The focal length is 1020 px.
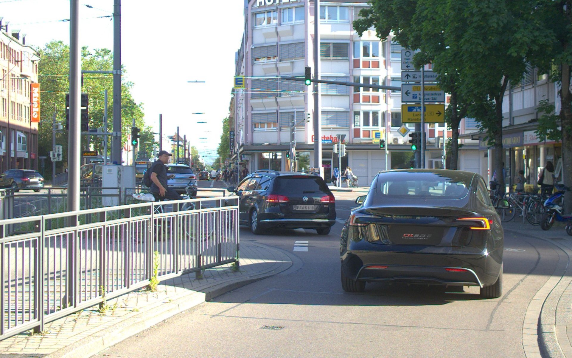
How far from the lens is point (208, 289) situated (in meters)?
11.6

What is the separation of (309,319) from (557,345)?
8.21 feet

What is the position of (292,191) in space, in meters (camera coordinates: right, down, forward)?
(0.18, 0.34, 21.94)

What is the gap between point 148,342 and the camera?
877cm

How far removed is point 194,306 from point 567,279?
6020 mm

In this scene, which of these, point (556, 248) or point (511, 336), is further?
point (556, 248)

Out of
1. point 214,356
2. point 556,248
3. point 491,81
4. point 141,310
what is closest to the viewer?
point 214,356

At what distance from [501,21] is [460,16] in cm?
130

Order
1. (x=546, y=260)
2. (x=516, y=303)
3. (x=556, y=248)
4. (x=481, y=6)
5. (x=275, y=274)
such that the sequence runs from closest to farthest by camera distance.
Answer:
1. (x=516, y=303)
2. (x=275, y=274)
3. (x=546, y=260)
4. (x=556, y=248)
5. (x=481, y=6)

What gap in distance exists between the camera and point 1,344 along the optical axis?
7430 millimetres

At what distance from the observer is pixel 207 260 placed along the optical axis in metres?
12.3

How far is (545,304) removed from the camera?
11526mm

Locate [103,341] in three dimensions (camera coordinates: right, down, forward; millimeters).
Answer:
(-1450, 1321, 8196)

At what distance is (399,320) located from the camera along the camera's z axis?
33.2 ft

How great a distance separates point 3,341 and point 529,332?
486 centimetres

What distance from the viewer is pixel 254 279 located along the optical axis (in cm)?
1303

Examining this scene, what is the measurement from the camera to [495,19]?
24.3m

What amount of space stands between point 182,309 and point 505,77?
20.6 m

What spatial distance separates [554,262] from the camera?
16560mm

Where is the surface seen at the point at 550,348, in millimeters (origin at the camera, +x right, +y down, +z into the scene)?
(2281, 1472, 8751)

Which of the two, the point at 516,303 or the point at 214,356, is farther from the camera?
the point at 516,303

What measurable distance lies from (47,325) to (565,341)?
4.46 m

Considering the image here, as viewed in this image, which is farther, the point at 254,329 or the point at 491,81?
the point at 491,81
